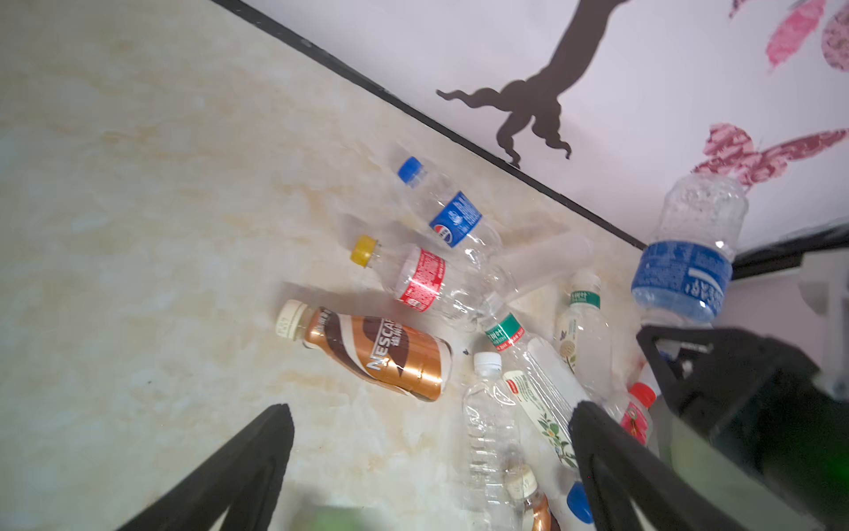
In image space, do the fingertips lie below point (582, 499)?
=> No
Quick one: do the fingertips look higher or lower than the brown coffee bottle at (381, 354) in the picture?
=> Lower
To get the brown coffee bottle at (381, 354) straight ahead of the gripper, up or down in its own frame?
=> Down
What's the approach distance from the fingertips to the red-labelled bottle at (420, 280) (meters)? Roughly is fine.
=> 0.20 meters
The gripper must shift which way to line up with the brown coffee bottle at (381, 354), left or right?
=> Left
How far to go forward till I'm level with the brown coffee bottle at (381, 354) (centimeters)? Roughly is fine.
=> 14 centimeters
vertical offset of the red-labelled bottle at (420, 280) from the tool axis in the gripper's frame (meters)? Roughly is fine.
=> Down: 0.07 meters
